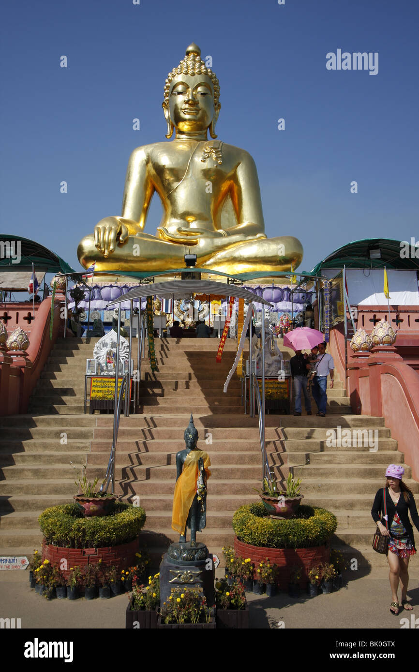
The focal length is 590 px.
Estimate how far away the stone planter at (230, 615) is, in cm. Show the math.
Opposite edges: (215, 615), (248, 615)
True size: about 24.8 cm
Size in the image = 248 - 215 = 33 px
Distance from the camera = focal length * true size / size in the image = 590 * 24.8 / 33 = 443.4 cm
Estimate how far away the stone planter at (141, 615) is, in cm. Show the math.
Opposite edges: (125, 614), (158, 614)
True size: about 24.3 cm
Size in the image = 158 - 125 = 33 px
Distance from the camera = focal length * true size / size in the image = 590 * 24.3 / 33 = 434.5 cm
